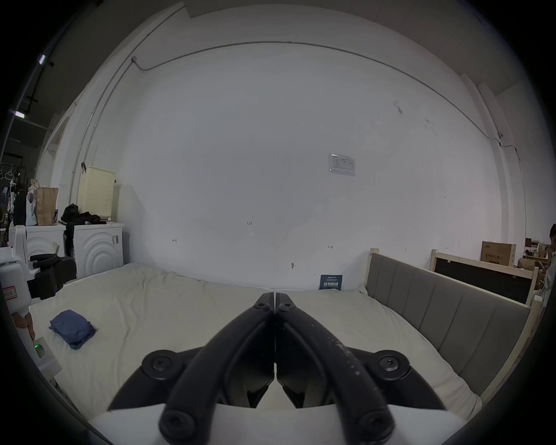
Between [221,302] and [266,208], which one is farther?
[266,208]

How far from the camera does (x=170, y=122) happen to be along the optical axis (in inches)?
46.93

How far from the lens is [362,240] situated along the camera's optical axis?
45.95 inches

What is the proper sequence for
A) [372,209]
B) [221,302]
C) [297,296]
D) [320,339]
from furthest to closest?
[372,209]
[297,296]
[221,302]
[320,339]

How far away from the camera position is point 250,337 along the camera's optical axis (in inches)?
2.46

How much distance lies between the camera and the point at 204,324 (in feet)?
1.92

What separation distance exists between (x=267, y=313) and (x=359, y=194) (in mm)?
1288

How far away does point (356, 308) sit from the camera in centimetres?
81.2

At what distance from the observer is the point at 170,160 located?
1191 millimetres

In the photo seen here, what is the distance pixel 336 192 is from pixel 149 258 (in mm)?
1705

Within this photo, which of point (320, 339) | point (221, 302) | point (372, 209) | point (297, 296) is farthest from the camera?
point (372, 209)

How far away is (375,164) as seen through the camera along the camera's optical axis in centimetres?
116.6

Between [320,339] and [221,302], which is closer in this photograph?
[320,339]

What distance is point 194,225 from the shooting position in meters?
1.18

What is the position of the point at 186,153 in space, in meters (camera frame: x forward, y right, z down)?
(1.188, -0.786, -0.597)

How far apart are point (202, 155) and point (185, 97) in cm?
81.3

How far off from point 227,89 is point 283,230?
4.652 ft

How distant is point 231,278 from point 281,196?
2.357 ft

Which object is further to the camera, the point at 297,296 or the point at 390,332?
the point at 297,296

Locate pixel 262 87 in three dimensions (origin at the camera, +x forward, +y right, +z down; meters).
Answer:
(1.179, -0.142, -1.253)

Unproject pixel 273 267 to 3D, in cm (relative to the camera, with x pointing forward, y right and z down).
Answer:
(117.2, -3.4, 32.2)

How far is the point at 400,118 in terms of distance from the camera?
115.7cm

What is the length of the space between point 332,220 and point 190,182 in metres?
1.15
